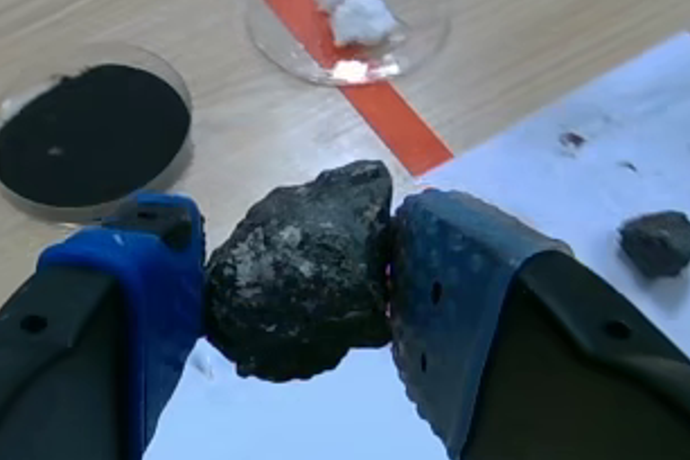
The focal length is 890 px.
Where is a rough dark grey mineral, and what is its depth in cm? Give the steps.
Pixel: (296, 276)
Opposite edges: (298, 186), (298, 377)
Apparent size = 377 - 186 = 191 px
Real size ≈ 2.9 cm
Depth = focal length · real size / apparent size = 890 · 2.9 / 191 = 13.5 cm
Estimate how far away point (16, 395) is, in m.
0.087
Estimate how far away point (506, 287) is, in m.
0.105
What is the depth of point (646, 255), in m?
0.314
